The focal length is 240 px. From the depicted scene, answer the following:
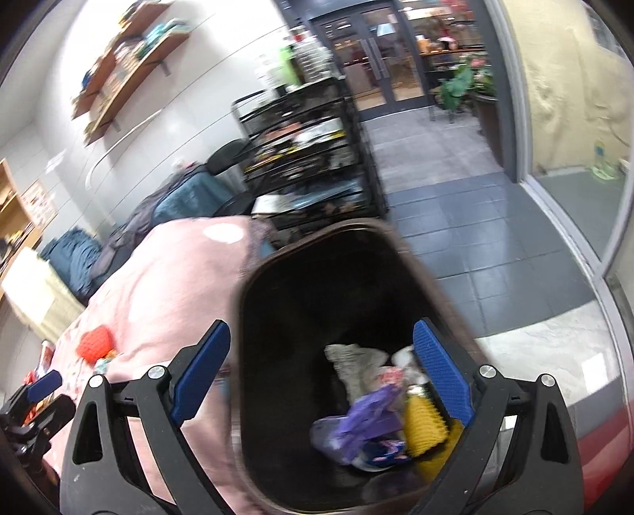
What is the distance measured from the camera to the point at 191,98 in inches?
41.24

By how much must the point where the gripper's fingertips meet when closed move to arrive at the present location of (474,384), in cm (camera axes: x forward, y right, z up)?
(-6.7, 5.1, -0.7)

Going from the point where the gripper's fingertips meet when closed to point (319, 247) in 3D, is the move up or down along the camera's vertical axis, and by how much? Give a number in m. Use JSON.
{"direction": "up", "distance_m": 0.047}

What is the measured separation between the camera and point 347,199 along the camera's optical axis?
72.3 cm

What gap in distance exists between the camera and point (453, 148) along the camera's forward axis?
6.297 feet

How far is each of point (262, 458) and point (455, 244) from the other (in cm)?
113.6

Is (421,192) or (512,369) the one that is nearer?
(512,369)

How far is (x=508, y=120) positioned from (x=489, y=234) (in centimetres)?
68.2

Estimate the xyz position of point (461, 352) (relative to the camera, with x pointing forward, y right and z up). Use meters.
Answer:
(0.079, 0.055, -0.038)

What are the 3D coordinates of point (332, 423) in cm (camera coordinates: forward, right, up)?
(25.1, 1.3, -20.8)

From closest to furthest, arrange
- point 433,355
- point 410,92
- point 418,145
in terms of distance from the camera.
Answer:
1. point 433,355
2. point 418,145
3. point 410,92

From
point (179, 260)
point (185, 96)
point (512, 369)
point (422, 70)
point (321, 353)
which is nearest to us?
point (179, 260)

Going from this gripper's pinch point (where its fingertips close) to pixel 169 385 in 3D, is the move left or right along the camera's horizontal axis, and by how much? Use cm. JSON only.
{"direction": "left", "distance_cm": 5.5}

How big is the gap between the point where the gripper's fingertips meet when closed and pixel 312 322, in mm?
267

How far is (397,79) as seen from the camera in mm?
3120

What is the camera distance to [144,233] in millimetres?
872

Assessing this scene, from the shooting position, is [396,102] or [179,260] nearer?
[179,260]

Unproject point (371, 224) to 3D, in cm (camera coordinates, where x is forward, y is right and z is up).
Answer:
(28.2, 5.8, 3.7)

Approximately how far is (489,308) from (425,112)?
135.32 inches

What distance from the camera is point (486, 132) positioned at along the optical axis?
137.5cm

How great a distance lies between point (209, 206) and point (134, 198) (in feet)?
3.77

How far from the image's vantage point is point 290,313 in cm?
35.4

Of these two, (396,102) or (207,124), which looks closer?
(207,124)

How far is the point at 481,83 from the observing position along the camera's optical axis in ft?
4.08

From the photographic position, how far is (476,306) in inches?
30.58

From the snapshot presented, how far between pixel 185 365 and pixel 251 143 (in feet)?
2.63

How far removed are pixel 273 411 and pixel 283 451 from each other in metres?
0.05
